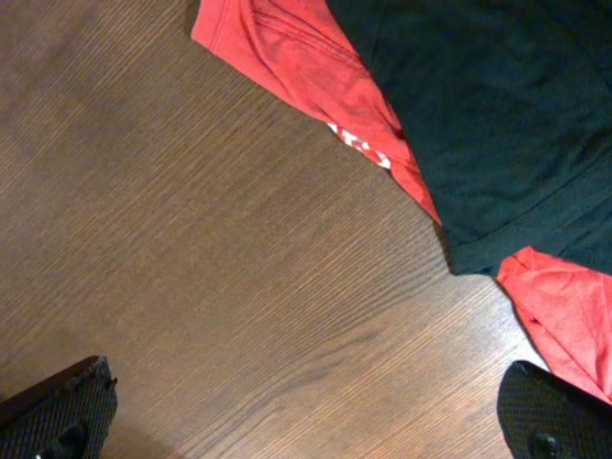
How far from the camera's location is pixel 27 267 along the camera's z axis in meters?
0.333

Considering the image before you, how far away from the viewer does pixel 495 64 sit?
0.890ft

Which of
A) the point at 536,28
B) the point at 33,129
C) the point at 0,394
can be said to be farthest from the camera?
the point at 0,394

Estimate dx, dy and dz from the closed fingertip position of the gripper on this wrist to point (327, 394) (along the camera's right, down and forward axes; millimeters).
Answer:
(17, 97, 235)

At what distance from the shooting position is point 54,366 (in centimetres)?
34.2

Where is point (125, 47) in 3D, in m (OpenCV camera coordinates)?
(-0.135, -0.136, 0.308)

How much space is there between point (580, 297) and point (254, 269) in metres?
0.239

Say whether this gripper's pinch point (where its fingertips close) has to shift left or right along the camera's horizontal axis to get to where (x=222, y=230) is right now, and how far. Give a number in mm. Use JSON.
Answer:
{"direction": "left", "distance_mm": 64}

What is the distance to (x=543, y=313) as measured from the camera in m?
0.300

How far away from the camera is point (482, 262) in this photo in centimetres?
29.4

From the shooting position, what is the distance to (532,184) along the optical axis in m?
0.274

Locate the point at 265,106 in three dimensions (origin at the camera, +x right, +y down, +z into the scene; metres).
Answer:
(-0.030, -0.091, 0.306)

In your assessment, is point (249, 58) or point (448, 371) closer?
point (249, 58)

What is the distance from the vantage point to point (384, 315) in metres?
0.319

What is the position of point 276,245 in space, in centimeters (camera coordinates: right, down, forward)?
(-2.3, 1.2, 31.8)

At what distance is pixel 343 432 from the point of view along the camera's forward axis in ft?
1.093

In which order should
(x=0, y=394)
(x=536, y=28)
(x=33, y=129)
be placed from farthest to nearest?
(x=0, y=394) → (x=33, y=129) → (x=536, y=28)

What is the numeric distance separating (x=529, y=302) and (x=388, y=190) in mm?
131

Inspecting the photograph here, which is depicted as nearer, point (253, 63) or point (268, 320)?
point (253, 63)

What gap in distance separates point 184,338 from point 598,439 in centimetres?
30.8

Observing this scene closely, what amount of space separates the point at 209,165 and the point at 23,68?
0.532 feet

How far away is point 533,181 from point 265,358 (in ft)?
0.769

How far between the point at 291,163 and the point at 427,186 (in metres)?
0.100

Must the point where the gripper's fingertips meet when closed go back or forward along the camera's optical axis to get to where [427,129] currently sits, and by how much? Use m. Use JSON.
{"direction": "forward", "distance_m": 0.183}

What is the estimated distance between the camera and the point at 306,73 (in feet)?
0.949

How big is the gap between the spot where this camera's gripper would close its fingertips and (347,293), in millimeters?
227

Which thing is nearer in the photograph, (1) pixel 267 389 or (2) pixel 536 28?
(2) pixel 536 28
